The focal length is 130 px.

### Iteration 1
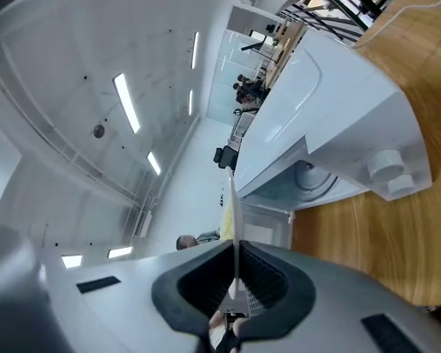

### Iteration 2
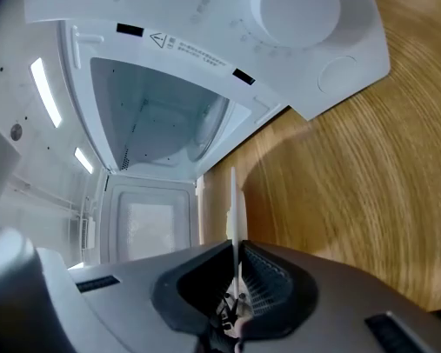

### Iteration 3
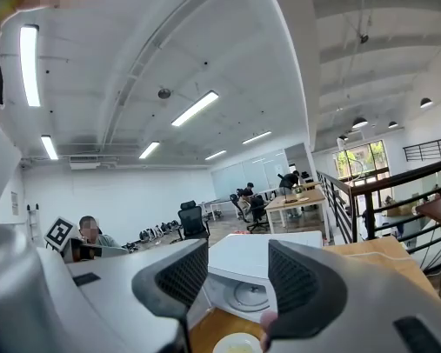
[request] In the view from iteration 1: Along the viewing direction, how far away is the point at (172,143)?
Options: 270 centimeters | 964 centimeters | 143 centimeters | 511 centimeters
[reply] 511 centimeters
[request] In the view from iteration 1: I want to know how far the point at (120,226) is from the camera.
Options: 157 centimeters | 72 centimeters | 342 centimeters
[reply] 342 centimeters
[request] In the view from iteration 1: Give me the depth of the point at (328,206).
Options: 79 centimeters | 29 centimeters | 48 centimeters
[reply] 29 centimeters
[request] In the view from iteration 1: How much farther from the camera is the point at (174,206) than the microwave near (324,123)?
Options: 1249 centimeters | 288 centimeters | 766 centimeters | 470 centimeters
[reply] 470 centimeters
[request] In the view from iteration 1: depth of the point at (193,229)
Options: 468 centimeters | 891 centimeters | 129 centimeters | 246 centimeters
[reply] 468 centimeters
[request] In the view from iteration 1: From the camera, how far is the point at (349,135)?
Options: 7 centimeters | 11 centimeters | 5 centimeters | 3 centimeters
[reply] 7 centimeters
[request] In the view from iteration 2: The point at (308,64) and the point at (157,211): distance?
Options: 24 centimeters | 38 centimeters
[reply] 38 centimeters
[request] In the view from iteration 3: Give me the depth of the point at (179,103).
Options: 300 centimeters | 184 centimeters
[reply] 300 centimeters
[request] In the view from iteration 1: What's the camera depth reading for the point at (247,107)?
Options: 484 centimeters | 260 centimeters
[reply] 260 centimeters
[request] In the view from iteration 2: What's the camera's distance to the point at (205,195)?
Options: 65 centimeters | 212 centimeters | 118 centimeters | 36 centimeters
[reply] 36 centimeters
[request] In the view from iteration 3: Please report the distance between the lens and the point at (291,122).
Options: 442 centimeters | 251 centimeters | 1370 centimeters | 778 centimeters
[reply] 442 centimeters
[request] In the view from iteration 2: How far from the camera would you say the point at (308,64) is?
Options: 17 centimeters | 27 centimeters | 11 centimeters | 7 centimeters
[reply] 7 centimeters
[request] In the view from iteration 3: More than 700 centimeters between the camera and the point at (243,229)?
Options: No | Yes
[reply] No
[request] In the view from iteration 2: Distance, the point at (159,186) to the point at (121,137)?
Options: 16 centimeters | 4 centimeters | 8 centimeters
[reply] 16 centimeters
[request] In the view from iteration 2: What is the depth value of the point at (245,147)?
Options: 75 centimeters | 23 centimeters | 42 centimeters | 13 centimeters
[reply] 23 centimeters
